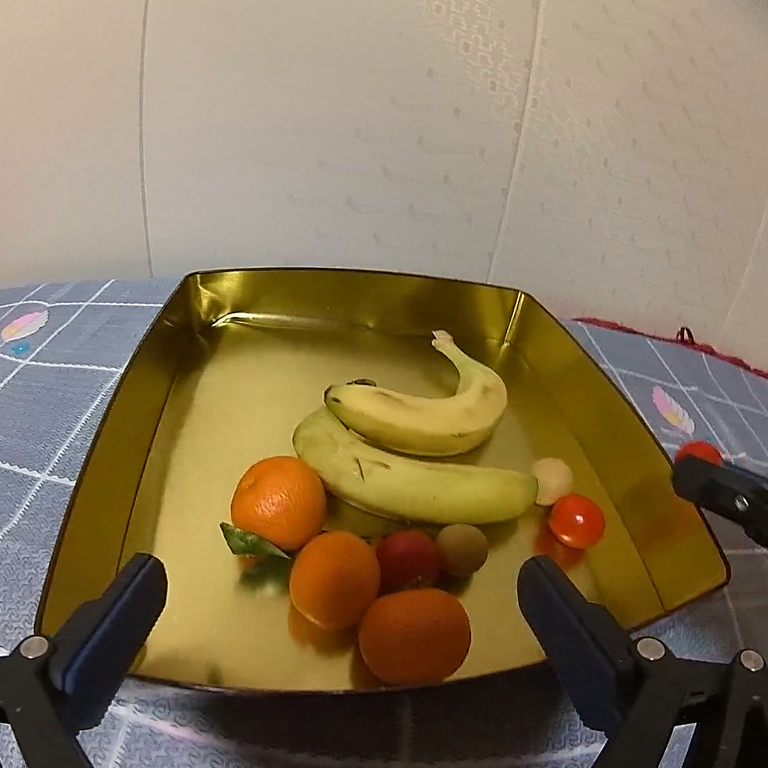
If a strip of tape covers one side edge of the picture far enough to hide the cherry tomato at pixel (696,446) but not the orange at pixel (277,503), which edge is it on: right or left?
Right.
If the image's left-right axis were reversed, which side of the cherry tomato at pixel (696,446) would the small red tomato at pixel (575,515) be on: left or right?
Right.
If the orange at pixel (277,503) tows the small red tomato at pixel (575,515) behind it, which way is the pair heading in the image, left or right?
Left.
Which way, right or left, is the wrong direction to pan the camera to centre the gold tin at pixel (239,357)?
Right.
